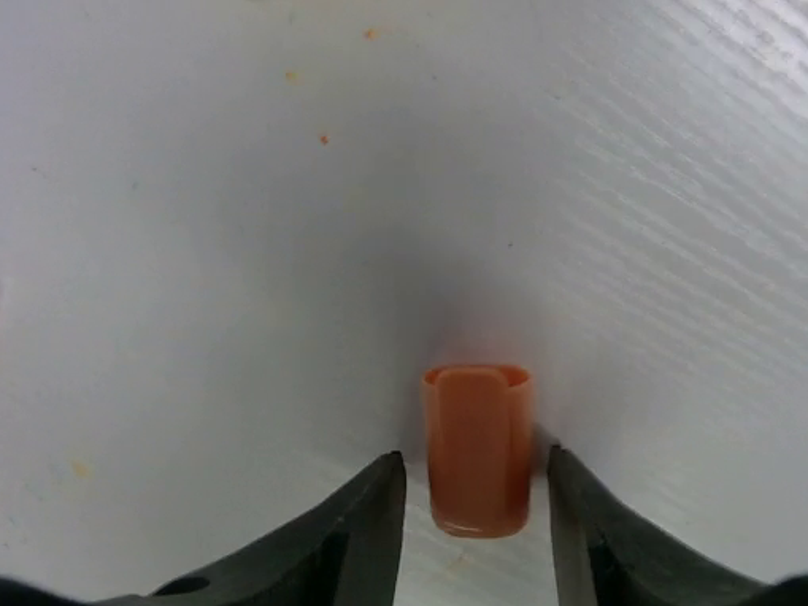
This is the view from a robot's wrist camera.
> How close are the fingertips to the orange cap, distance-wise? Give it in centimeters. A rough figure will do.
Around 2 cm
